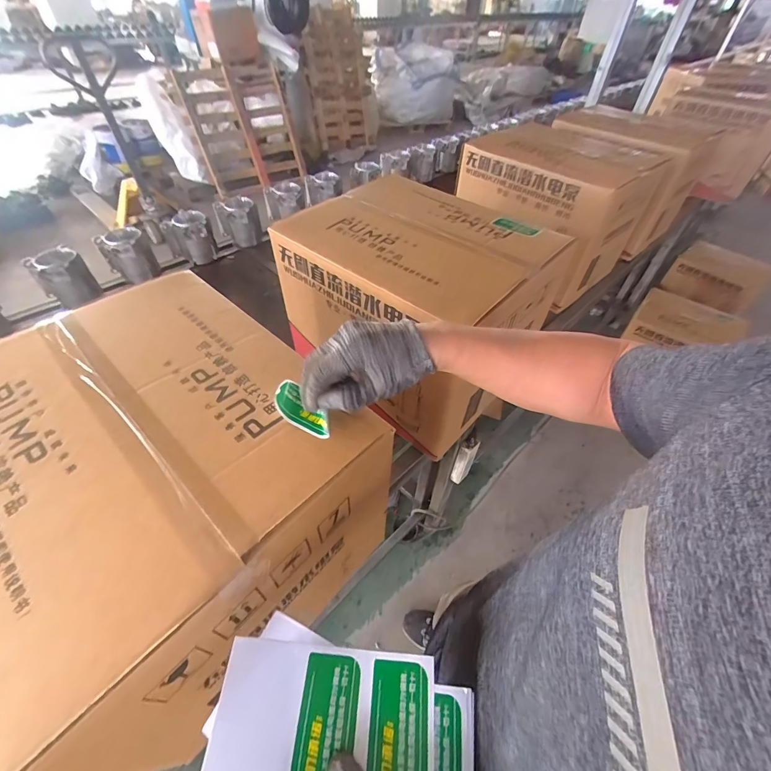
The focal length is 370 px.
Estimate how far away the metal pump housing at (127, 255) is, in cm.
110.8
